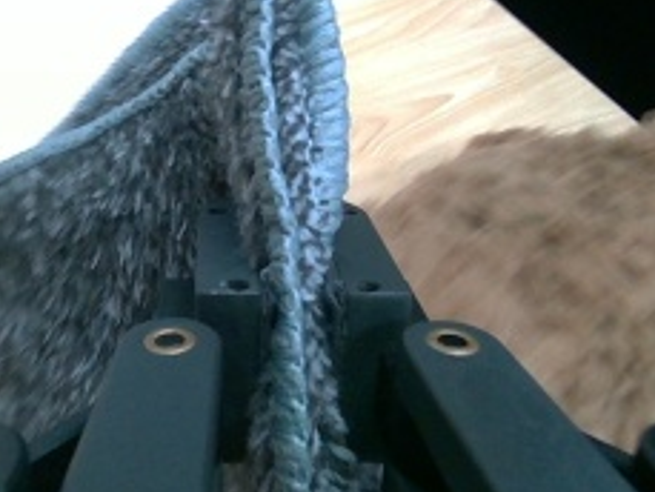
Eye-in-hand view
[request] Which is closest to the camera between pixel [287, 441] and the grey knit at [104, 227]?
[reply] pixel [287, 441]
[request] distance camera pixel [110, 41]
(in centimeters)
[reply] 35.3 cm
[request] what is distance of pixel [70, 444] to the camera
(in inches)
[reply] 2.7 in
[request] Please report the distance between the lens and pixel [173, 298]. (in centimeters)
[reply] 9.4 cm
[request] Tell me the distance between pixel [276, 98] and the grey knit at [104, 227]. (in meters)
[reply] 0.060 m
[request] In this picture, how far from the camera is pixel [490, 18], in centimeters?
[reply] 54.4 cm
